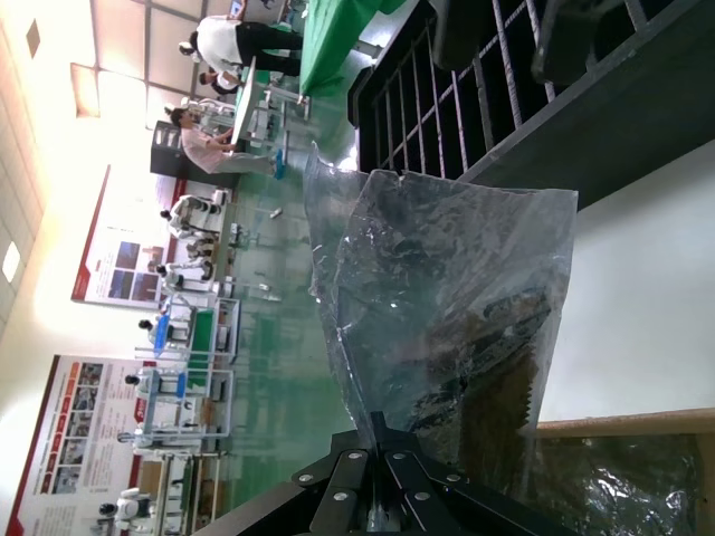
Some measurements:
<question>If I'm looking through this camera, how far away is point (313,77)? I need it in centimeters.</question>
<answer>185.1 centimeters</answer>
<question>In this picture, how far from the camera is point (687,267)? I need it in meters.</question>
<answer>0.364 meters</answer>
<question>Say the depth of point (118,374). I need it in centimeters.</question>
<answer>668.9 centimeters</answer>
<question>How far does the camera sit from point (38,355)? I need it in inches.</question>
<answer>251.9 inches</answer>
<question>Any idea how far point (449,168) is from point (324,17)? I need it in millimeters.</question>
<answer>1534 millimeters</answer>
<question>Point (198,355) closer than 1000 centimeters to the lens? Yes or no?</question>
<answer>Yes</answer>
